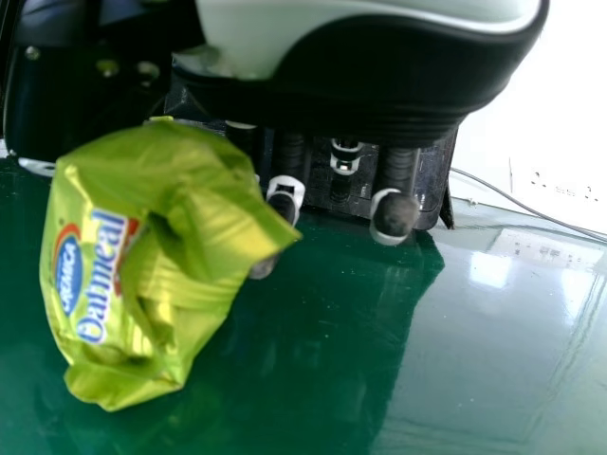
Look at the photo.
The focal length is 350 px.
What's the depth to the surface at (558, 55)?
20.7 in
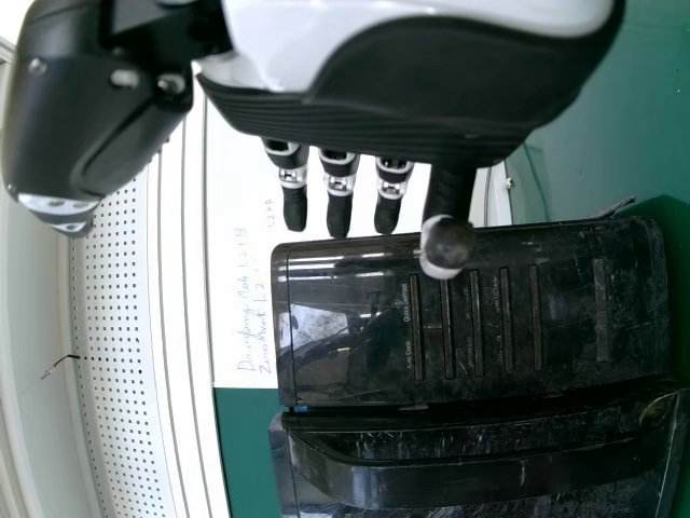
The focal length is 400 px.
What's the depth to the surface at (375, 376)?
9.1 in
